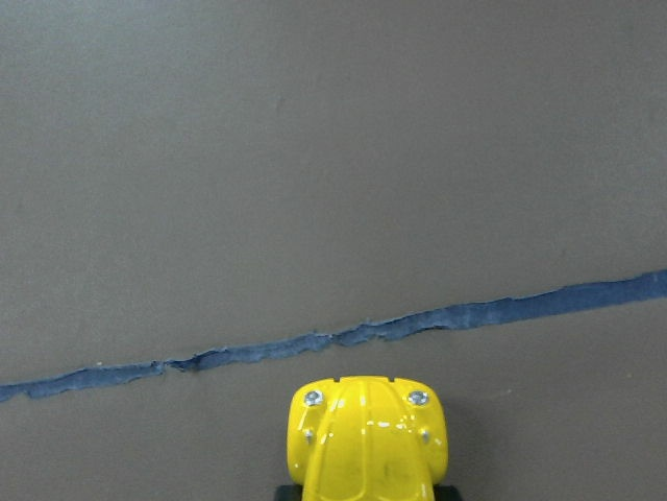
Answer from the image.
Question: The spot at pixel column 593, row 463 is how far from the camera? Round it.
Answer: Around 0.16m.

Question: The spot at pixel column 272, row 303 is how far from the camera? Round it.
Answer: Around 0.19m.

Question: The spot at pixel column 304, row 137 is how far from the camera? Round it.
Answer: Around 0.21m.

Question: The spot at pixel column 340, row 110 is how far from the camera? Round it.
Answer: Around 0.21m.

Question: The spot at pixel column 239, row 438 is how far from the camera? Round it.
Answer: Around 0.18m.

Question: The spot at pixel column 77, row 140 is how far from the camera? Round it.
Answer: Around 0.22m.

